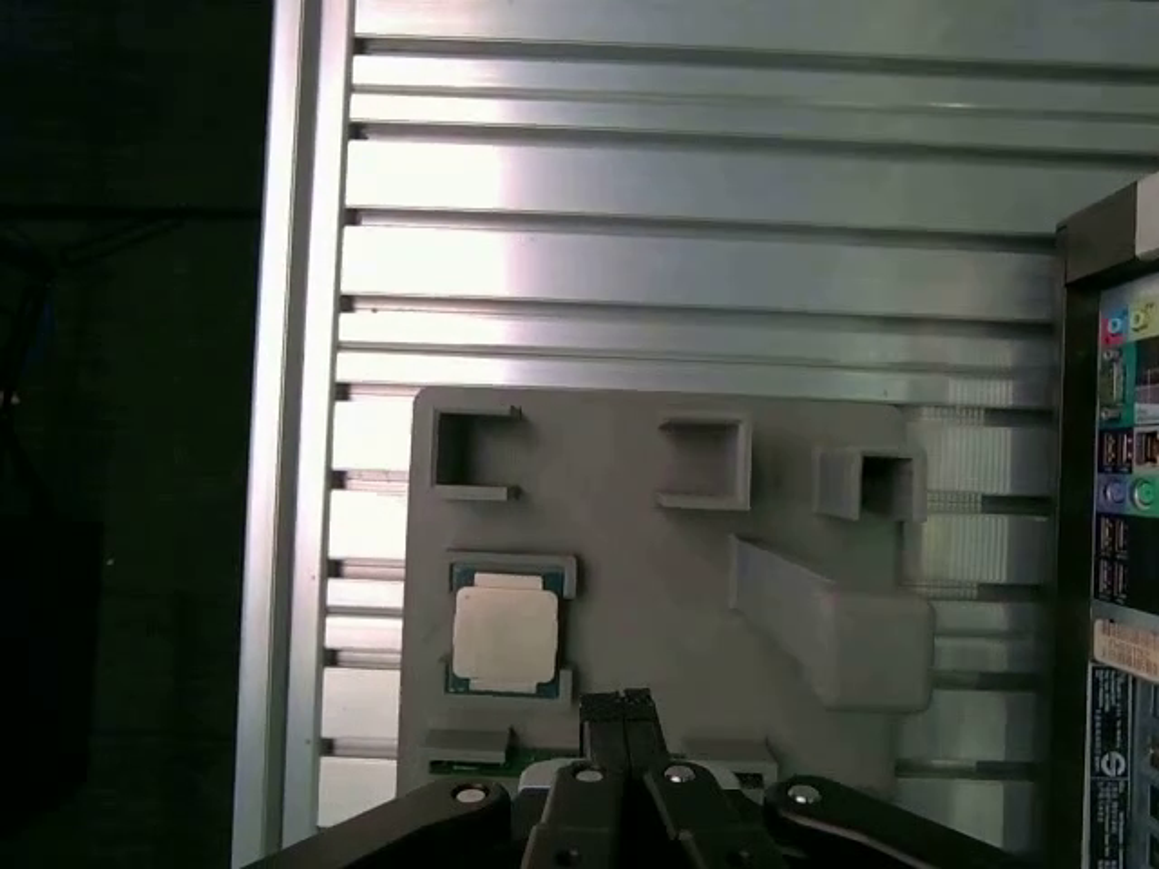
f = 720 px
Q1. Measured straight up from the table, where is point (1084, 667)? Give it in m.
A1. about 0.019 meters

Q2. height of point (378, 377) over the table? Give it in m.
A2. about 0.000 meters

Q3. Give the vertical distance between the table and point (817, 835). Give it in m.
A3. about 0.222 meters

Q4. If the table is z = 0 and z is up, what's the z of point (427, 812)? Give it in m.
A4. about 0.222 meters

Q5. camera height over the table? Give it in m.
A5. about 0.323 meters

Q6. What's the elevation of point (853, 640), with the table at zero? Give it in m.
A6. about 0.147 meters

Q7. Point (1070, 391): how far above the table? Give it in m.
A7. about 0.018 meters

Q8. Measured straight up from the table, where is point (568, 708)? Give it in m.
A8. about 0.019 meters

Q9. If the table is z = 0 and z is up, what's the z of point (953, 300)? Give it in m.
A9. about 0.000 meters

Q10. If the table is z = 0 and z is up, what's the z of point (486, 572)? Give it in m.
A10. about 0.017 meters

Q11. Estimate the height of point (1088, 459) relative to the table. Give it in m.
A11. about 0.018 meters

